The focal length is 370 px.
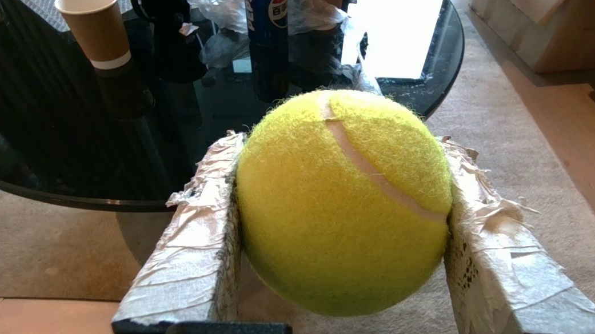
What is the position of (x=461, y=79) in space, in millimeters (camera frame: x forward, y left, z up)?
(1272, -576, 307)

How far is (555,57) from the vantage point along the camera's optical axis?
1.269 m

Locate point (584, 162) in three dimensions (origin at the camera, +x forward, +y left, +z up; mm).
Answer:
(1028, -829, 13)

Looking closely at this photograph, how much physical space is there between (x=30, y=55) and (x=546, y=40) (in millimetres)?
1456

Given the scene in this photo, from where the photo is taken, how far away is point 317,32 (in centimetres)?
64.2

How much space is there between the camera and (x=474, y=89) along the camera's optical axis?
1.242m

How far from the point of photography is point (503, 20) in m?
1.432

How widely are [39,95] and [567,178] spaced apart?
3.980 feet

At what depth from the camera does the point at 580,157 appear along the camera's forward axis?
1.042 m

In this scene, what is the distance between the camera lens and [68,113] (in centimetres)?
49.7

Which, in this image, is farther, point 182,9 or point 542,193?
point 542,193

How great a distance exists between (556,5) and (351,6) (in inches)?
33.51

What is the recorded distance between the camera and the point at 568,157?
40.98 inches

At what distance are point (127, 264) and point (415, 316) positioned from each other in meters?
0.635

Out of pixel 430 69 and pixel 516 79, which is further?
pixel 516 79

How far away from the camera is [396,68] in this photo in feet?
1.886

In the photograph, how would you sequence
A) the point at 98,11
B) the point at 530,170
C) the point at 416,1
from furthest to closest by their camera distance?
the point at 530,170 → the point at 416,1 → the point at 98,11
